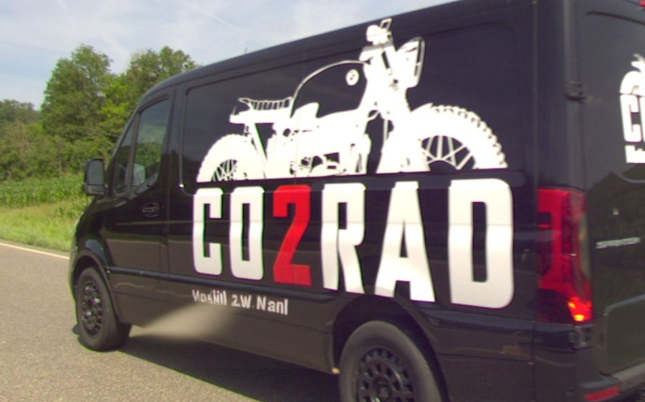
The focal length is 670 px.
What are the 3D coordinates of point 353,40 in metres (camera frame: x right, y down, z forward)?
(0.18, -0.87, 3.72)

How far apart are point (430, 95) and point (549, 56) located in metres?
0.68

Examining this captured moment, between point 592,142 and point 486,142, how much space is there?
0.53 m

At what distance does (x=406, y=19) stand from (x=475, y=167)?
1006mm

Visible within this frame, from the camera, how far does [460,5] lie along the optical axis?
3.07 metres

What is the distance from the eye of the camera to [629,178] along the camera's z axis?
8.03 feet

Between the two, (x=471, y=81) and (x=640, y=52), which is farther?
(x=471, y=81)

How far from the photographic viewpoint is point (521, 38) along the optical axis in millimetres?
2885

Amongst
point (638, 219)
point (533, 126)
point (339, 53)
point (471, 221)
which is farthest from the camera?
point (339, 53)

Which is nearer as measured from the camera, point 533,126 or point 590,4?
point 590,4

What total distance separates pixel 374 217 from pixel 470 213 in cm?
62

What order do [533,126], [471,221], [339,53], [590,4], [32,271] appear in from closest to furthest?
[590,4]
[533,126]
[471,221]
[339,53]
[32,271]

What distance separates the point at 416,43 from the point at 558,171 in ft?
3.41

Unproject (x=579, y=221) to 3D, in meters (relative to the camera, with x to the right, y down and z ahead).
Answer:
(1.02, 0.09, 2.57)

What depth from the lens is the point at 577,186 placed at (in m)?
2.61

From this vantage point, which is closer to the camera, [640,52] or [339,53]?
[640,52]

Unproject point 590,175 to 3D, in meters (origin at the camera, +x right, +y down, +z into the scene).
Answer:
(1.07, -0.10, 2.56)

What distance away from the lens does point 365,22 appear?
352 cm

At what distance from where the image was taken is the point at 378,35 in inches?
138

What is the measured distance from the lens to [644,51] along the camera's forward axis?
2433 mm

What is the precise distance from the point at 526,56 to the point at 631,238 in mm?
925

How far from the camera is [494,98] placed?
2957 mm

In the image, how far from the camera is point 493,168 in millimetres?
2918
